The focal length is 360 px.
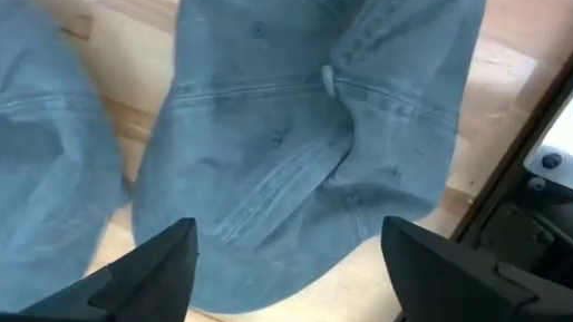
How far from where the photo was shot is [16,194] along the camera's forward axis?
0.241 meters

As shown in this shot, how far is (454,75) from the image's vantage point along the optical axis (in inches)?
7.57

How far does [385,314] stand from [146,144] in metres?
0.225

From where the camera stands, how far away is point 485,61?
223 mm

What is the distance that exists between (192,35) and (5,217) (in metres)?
0.185

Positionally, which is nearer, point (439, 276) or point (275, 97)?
point (439, 276)

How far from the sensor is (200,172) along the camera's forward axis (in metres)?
0.212

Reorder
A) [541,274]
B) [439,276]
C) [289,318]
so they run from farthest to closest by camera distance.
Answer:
[289,318] > [541,274] > [439,276]

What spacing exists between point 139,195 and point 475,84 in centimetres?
23.3

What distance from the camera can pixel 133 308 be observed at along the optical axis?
6.1cm

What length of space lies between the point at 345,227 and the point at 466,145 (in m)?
0.095

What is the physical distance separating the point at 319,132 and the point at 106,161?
138 mm

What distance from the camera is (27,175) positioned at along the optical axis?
246mm

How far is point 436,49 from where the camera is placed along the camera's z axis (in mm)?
173

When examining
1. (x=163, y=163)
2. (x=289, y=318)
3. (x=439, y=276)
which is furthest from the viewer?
(x=289, y=318)

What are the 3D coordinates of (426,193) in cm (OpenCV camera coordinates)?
(8.0, 1.9, 21.3)

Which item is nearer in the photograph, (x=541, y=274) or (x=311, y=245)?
(x=541, y=274)

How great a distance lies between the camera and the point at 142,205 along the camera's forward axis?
0.819 ft

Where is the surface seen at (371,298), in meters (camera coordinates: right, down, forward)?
(0.066, 0.107, 0.281)

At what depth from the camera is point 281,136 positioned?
223 millimetres

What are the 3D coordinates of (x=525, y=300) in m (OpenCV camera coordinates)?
(0.040, 0.023, 0.062)

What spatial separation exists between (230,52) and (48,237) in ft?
0.592
